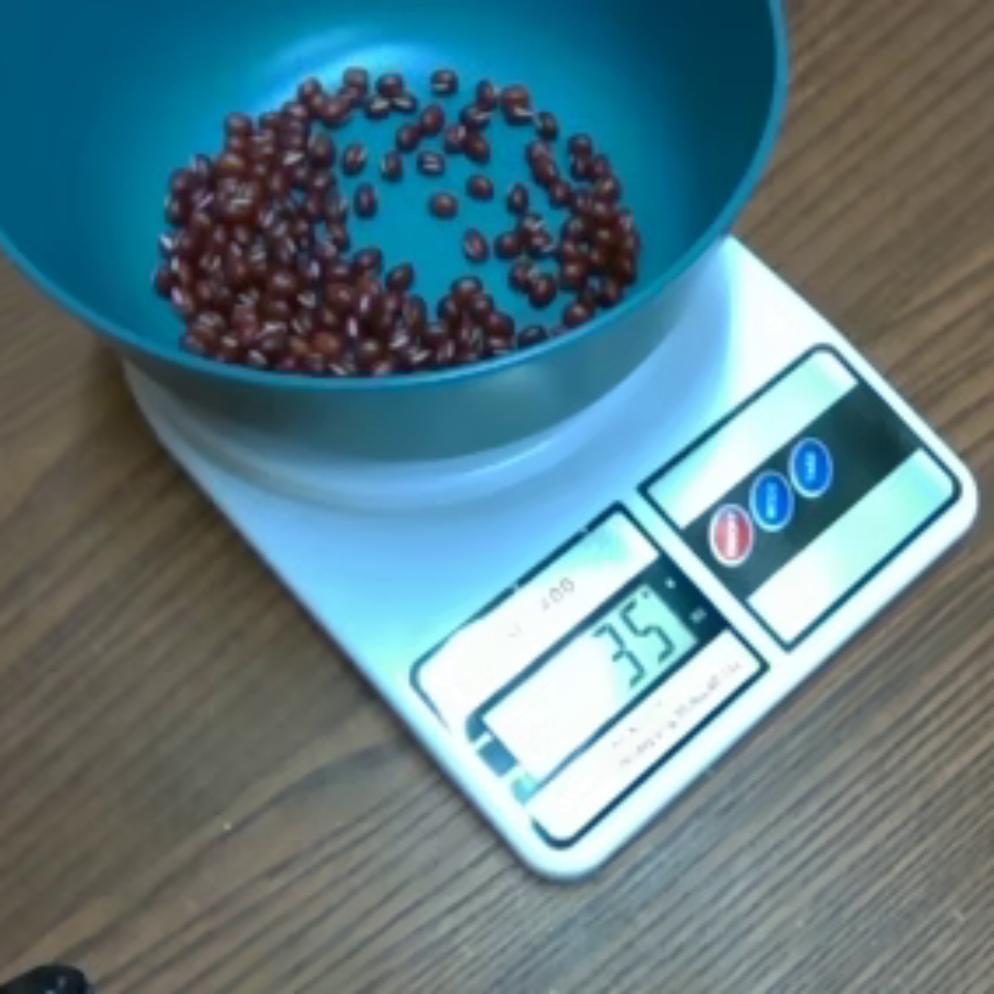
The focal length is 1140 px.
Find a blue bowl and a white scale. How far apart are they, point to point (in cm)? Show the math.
Blue bowl: pixel (89, 85), depth: about 25.3 cm
White scale: pixel (586, 589), depth: about 27.4 cm
Difference across the image: about 15.8 cm
Depth difference = 27.4 - 25.3 = 2.1 cm
Total distance = sqrt(difference across the image^2 + depth difference^2) = sqrt(15.8^2 + 2.1^2) = 15.9 cm
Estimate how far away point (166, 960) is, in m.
0.259
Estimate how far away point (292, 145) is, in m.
0.285
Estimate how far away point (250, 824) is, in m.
0.270
